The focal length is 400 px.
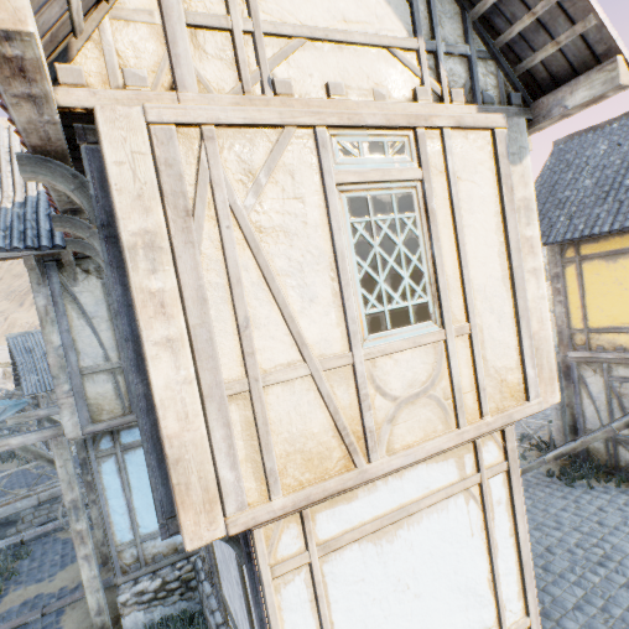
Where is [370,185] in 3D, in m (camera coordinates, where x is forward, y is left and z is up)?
(3.43, -0.46, 1.08)

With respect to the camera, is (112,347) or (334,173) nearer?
(334,173)

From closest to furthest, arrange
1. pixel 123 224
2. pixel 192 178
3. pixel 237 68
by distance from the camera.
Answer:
1. pixel 123 224
2. pixel 192 178
3. pixel 237 68

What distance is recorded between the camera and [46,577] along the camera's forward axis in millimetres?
8949

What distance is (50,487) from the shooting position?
14.6 m

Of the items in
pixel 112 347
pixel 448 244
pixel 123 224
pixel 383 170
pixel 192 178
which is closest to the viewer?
pixel 123 224

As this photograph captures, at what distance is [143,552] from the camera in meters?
7.05

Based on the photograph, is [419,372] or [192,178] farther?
[419,372]

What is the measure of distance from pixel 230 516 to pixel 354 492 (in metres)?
1.21

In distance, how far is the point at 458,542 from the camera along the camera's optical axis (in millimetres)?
3983

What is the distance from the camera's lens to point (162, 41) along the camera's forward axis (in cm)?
281

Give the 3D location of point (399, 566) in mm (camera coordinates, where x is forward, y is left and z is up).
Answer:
(3645, -786, -2364)

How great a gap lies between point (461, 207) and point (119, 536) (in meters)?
7.74

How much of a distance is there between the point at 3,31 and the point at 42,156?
4.26 feet

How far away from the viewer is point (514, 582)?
14.2 ft

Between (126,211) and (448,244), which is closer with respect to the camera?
(126,211)

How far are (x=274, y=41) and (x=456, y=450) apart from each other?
398 cm

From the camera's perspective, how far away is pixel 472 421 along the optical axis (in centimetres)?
385

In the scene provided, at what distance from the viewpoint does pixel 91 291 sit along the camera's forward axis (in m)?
6.39

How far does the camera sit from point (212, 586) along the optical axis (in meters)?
6.30

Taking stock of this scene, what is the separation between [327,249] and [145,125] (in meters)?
1.54

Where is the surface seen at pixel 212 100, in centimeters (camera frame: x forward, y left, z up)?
(290, 74, 153)

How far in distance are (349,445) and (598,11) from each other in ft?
13.9
